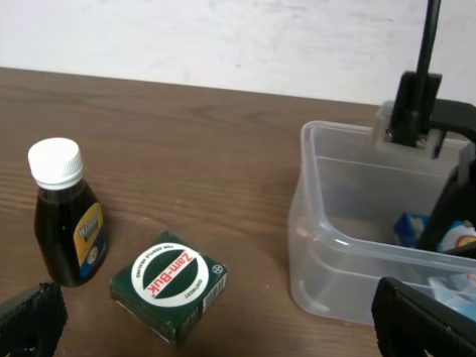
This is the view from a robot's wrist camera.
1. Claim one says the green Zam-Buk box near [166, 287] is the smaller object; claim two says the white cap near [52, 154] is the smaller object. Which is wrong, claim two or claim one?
claim one
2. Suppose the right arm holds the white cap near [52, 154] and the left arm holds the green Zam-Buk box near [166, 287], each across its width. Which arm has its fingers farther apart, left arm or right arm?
left arm
